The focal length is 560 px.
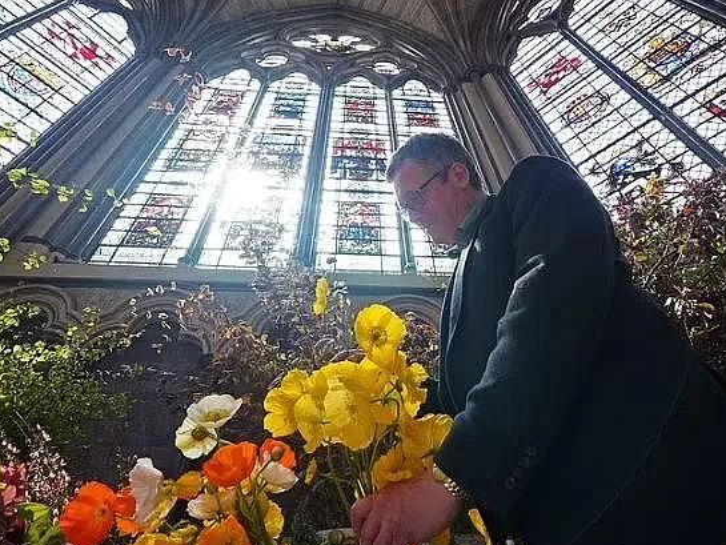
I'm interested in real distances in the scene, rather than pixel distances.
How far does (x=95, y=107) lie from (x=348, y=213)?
3.98 metres

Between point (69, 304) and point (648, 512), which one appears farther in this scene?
point (69, 304)

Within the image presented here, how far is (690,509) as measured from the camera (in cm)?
82

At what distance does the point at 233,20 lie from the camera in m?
12.3

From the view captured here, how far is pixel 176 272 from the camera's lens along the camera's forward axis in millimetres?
5654

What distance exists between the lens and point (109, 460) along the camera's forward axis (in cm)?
374

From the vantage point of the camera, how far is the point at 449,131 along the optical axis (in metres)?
10.1

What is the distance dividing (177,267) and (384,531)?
532 cm

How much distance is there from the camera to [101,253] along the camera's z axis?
635 centimetres

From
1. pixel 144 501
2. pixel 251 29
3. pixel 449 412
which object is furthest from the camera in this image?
pixel 251 29

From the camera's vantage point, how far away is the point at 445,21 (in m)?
12.2

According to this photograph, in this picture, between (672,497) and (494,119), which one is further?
(494,119)

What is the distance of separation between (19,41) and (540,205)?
30.0 feet

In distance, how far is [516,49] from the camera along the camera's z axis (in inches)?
441

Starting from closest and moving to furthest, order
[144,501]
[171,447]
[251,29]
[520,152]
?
[144,501] → [171,447] → [520,152] → [251,29]

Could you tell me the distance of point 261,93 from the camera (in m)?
11.0

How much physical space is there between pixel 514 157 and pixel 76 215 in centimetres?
556

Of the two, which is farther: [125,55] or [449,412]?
[125,55]

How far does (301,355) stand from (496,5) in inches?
426

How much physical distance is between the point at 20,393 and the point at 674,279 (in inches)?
140

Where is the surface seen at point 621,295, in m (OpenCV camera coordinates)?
(0.46, 0.04, 0.98)

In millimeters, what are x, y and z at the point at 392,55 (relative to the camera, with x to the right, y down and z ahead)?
(639, -4659, 12347)

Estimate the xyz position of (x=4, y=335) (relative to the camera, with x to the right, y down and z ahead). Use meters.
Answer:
(-2.86, 0.51, 4.56)
